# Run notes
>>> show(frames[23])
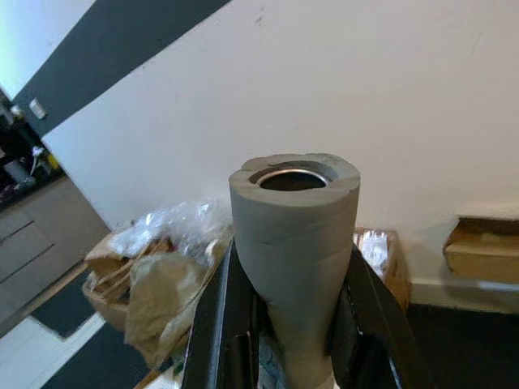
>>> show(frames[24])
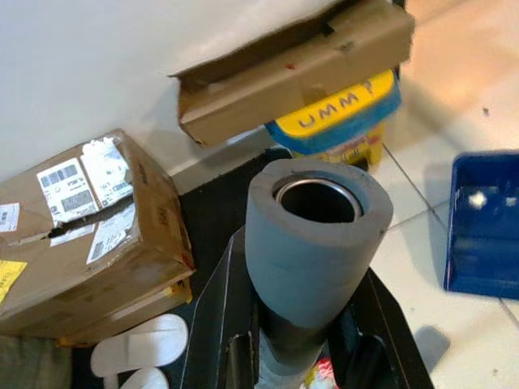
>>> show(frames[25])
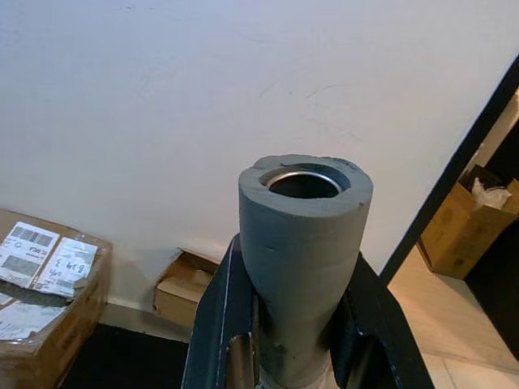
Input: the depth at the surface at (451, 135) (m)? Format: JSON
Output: {"answer_m": 0.627}
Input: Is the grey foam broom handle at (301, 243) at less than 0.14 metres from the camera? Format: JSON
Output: {"answer": true}
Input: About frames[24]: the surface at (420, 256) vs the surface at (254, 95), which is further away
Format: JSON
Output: {"answer": "surface at (420, 256)"}
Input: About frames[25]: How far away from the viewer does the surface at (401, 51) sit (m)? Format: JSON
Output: {"answer_m": 0.559}
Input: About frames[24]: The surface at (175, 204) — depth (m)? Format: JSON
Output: {"answer_m": 0.824}
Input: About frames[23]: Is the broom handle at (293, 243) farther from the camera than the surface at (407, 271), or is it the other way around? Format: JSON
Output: {"answer": "surface at (407, 271)"}
